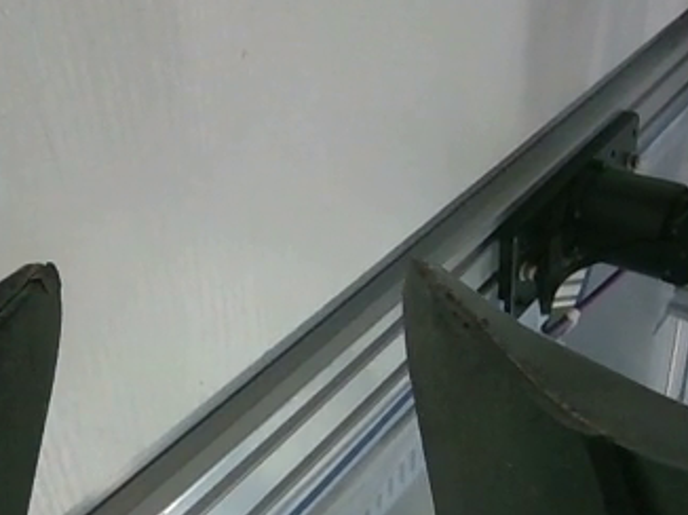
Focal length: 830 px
<question>Which of the two, pixel (250, 511) or pixel (157, 205), is further from the camera?</question>
<answer>Pixel (250, 511) is further.</answer>
<question>please estimate depth for pixel (608, 482)
(in millimetres) A rough figure will do.</question>
<answer>74 millimeters or so.</answer>
<question>From the camera's point of view, is pixel (153, 22) or pixel (625, 459) farther away?</question>
<answer>Pixel (153, 22) is the more distant one.</answer>
<question>Looking at this photo, would you say pixel (212, 32) is nearer to the camera than pixel (402, 248)? Answer yes or no.</question>
<answer>Yes.</answer>
<question>Not the pixel distance, the real one: how far is pixel (608, 482) from pixel (212, 32)? (in millimetres) A rough figure will do.</question>
<answer>It comes to 215 millimeters.</answer>
<question>Judging from the image, how far is pixel (402, 248) from pixel (153, 22)? (in millimetres) A rough figure will do.</question>
<answer>Somewhere around 204 millimeters.</answer>
